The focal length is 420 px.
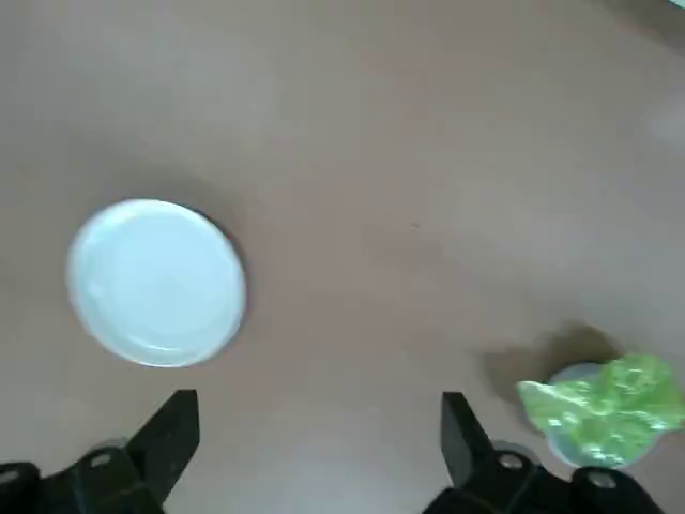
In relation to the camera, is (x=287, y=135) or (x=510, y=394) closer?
(x=287, y=135)

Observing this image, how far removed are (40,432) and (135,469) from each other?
562 mm

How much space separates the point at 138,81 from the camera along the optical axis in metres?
0.423

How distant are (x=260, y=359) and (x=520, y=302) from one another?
0.303 m

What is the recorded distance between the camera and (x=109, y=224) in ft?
1.445

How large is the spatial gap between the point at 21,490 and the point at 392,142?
400 mm

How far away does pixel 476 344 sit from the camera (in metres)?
0.473

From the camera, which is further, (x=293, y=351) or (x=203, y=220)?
(x=293, y=351)

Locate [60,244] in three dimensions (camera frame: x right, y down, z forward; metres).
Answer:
(-0.319, -0.021, 0.463)

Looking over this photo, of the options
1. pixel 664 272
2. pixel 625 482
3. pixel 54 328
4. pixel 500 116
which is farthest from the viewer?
pixel 54 328

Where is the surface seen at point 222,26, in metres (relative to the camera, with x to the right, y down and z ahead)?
(-0.122, -0.236, 0.410)

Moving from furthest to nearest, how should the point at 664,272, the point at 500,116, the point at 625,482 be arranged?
the point at 664,272
the point at 500,116
the point at 625,482

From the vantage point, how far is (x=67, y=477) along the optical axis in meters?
0.097

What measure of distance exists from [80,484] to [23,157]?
486mm

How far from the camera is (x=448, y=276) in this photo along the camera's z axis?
0.458 meters

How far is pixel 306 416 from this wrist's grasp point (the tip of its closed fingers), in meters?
0.370

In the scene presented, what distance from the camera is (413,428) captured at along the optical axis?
499 mm

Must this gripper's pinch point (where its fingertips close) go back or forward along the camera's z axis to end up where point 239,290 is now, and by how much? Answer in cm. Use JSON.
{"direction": "forward", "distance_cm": 29.7}

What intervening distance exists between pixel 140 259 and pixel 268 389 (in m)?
0.207

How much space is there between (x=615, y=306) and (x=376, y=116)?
0.337m

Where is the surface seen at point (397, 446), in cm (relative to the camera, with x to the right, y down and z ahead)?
(6.5, 22.3, 50.5)

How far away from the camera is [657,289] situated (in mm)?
453

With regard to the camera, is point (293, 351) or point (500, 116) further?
point (293, 351)

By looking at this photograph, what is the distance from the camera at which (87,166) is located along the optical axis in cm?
44.3

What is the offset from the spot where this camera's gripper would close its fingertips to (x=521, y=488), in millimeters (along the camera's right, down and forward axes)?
(45, -3, -70)

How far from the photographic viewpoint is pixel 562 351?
0.472m

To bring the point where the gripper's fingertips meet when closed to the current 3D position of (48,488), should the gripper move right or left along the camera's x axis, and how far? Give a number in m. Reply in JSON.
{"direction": "left", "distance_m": 0.060}
